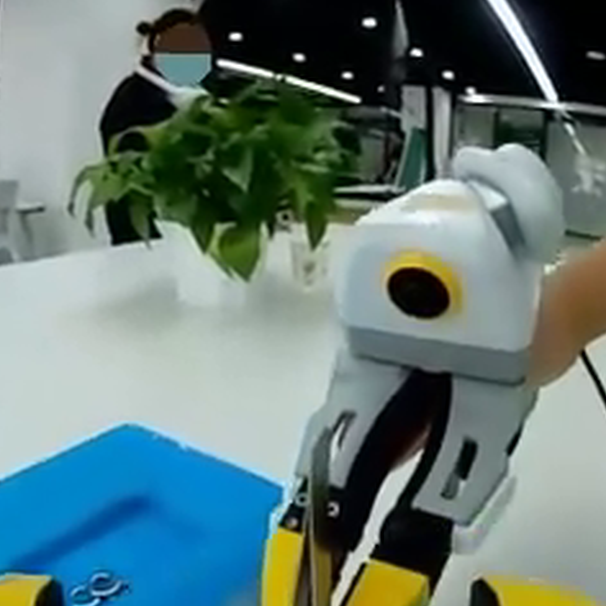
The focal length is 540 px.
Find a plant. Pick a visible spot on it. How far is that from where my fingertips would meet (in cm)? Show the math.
Where the fingertips would meet: pixel (278, 594), depth ~ 11.6 cm
Plant: pixel (247, 160), depth ~ 63.8 cm
Forward = object depth - fingertip depth = 63.8 - 11.6 = 52.2 cm
Right of the fingertips ~ -2.2 cm
Down from the fingertips ~ -27.9 cm
Distance = sqrt(forward**2 + right**2 + down**2) = sqrt(52.2**2 + (-2.2)**2 + (-27.9)**2) = 59.2 cm
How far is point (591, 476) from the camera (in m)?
0.364
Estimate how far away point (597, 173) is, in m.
4.587
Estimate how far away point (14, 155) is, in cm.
325.0
